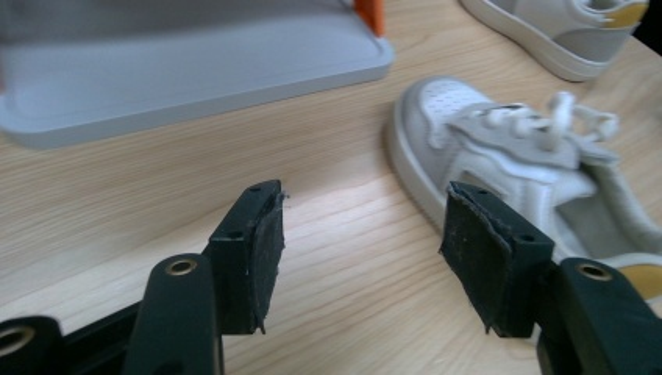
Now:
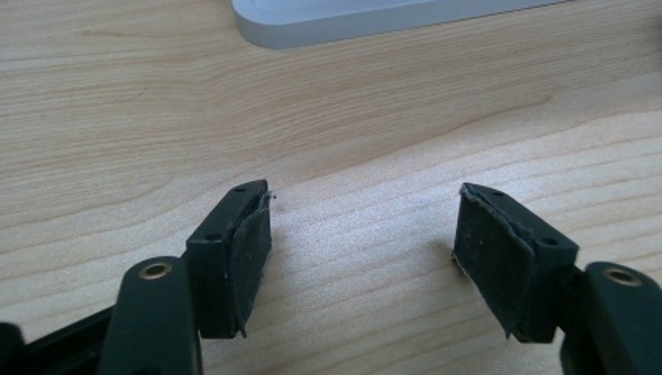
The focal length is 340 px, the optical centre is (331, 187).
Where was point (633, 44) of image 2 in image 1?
[355, 130]
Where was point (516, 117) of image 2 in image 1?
hidden
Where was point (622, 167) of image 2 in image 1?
[324, 237]
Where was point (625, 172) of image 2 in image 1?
[325, 240]
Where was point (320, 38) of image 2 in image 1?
[89, 137]
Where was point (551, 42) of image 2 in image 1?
[297, 130]
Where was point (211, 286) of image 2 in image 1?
on the gripper
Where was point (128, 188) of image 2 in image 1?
out of view
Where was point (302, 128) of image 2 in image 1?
[58, 232]
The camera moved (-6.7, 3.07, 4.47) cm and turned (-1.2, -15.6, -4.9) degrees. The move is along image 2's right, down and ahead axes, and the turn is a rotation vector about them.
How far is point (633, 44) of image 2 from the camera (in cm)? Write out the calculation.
Match in image 1: (355, 130)
Lens distortion: small
Corrected for the turn = (355, 130) rotated by (1.2, 15.6, 4.9) degrees = (458, 125)
Parallax in x = 458 - 633 = -175 px
Pixels from centre = 458 - 331 = 127 px
Depth = (focal length * move right - pixels from centre * move ahead) / parallax = (340 * (-6.7) - 127 * 4.47) / (-175) = (-2278 - 567.69) / (-175) = -2845.69 / (-175) = 16.3 cm
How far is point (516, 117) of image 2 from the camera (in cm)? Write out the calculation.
Match in image 1: hidden, so can't triangulate
Depth: about 13.7 cm
